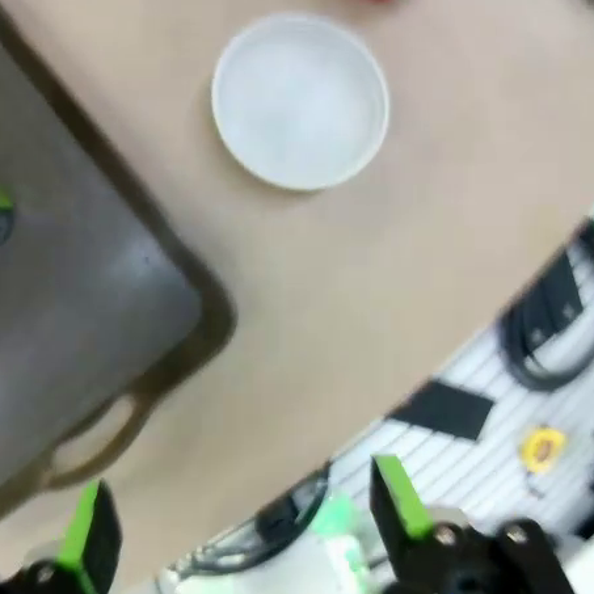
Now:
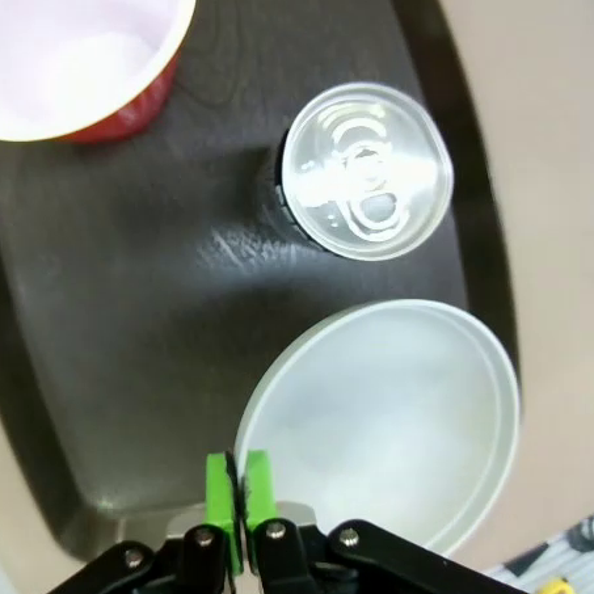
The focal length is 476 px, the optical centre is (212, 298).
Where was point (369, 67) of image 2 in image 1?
out of view
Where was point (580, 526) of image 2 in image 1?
[522, 366]
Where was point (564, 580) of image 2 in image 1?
[544, 426]
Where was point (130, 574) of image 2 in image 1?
on the gripper
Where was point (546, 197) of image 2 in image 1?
[183, 92]
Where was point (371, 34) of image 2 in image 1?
out of view
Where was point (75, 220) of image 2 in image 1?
out of view
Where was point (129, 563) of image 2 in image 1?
on the gripper
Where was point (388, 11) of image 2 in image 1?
out of view
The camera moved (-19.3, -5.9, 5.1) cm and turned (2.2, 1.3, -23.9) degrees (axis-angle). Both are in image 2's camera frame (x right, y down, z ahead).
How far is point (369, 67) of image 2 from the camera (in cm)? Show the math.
Same point in image 1: out of view, so can't triangulate
Depth by eye ≈ 24.0 cm
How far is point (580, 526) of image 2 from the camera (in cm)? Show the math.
Same point in image 1: (522, 366)
Lens distortion: too large to triangulate
Depth by eye ≈ 46.0 cm
